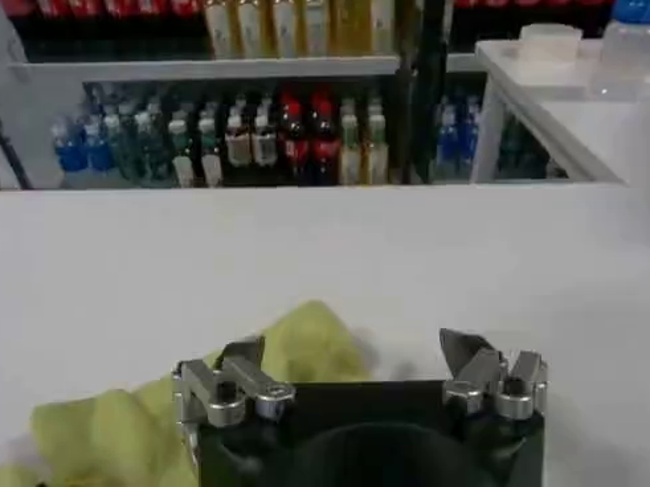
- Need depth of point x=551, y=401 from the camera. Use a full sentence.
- The estimated depth of point x=551, y=401 from the camera is 21.0 centimeters.
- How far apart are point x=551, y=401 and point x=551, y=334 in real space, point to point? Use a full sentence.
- A string stretched from point x=551, y=401 to point x=551, y=334 would measure 4.7 centimeters.
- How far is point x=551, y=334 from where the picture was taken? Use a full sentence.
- Measured from the camera, point x=551, y=334 is 24.5 centimeters away.
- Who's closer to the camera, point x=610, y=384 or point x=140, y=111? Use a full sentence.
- Of the two, point x=610, y=384 and point x=140, y=111, the one nearest the camera is point x=610, y=384.
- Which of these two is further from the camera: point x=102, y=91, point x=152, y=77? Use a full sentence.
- Seen from the camera, of point x=102, y=91 and point x=152, y=77 the further one is point x=102, y=91.
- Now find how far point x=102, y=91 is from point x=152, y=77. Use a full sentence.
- Measured in 3D, the distance from point x=152, y=77 to point x=102, y=91 is 39.9 centimeters.
